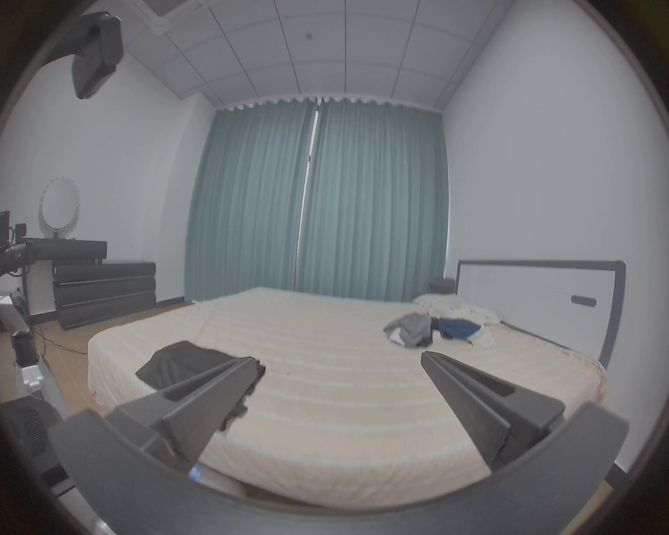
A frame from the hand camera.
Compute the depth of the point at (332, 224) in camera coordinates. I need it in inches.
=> The depth is 75.4 in.
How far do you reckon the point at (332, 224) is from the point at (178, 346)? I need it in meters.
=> Straight line: 1.715 m.
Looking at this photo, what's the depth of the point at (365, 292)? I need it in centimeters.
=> 192.4 cm or so.
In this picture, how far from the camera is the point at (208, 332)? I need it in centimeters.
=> 61.7 cm from the camera.
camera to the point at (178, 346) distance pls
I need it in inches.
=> Somewhere near 17.1 in.
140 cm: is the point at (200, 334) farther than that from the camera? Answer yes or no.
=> No
